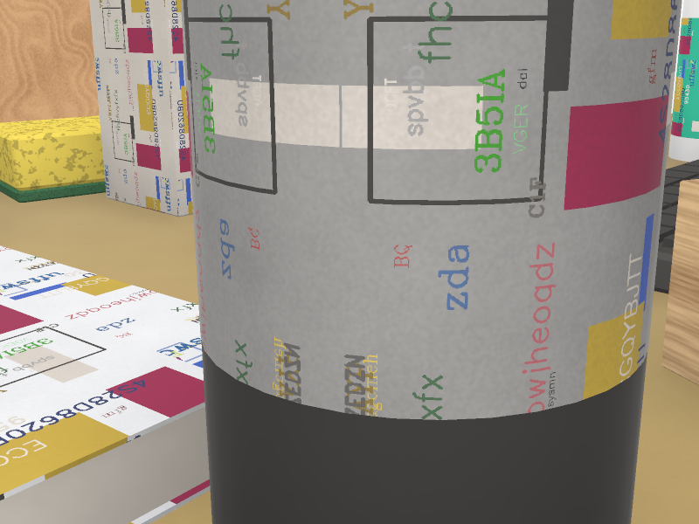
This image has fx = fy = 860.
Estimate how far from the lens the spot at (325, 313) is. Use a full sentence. Along the camera's viewing axis, the spot at (325, 313) is 11.4 centimeters out.
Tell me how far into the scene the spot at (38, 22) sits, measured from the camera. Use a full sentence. The spot at (38, 22) sits 75.5 centimeters from the camera.
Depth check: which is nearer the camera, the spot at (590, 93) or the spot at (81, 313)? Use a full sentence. Of the spot at (590, 93) and the spot at (81, 313), nearest the camera position is the spot at (590, 93).
